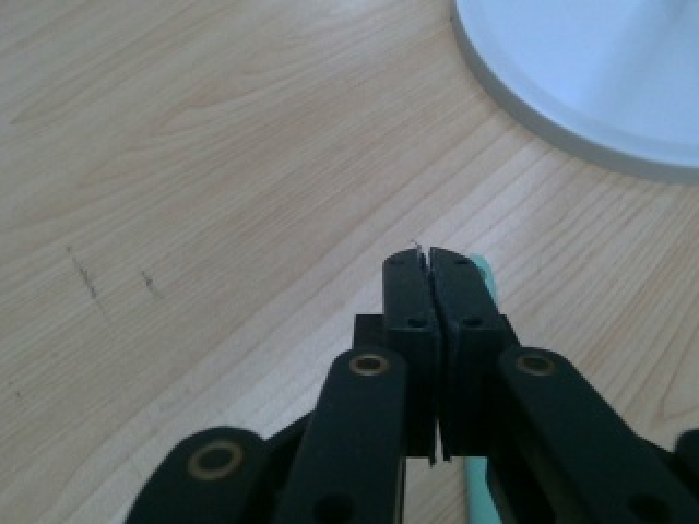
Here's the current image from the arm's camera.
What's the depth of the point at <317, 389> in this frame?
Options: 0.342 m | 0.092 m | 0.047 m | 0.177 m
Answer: 0.177 m
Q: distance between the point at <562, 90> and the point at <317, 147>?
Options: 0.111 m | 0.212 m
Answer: 0.111 m
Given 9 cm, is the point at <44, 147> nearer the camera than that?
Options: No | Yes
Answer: No
